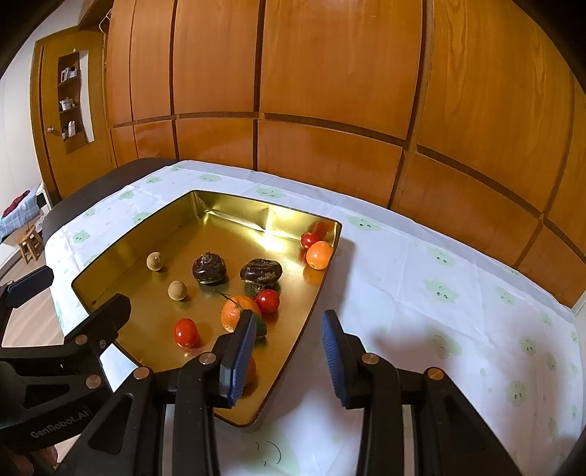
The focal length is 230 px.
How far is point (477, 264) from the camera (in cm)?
35.1
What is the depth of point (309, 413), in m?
0.169
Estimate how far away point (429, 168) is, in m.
0.383
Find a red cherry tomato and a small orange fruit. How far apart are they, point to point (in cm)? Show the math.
Red cherry tomato: at (186, 331), depth ≈ 19.8 cm
Small orange fruit: at (318, 256), depth ≈ 29.1 cm
Offset across the image ≈ 15.8 cm
Depth offset = 29.1 − 19.8 = 9.3 cm
Distance = √(offset across the image² + depth offset²) = √(15.8² + 9.3²) = 18.3 cm
